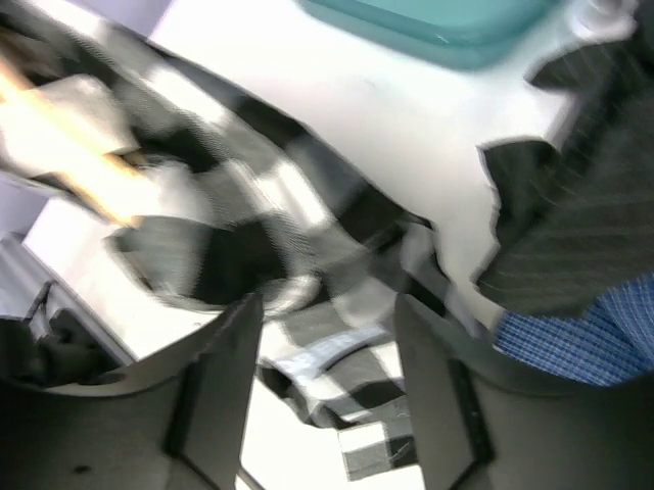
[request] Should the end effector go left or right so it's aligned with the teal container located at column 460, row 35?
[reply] right
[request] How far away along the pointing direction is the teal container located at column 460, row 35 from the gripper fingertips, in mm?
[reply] 287mm
